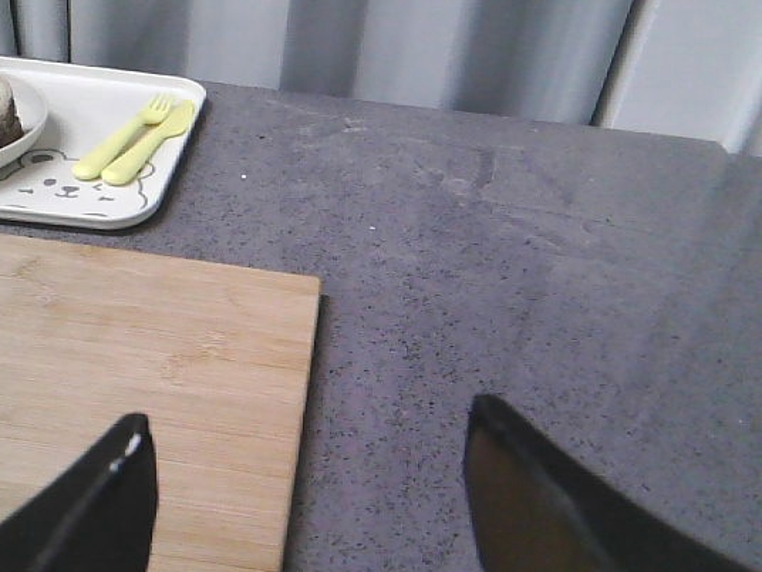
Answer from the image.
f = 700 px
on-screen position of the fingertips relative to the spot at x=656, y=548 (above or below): above
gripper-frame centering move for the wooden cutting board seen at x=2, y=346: 16.0 centimeters left, then 9.6 centimeters down
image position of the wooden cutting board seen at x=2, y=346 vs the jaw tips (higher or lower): higher
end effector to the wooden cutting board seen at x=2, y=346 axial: 22.7 centimeters
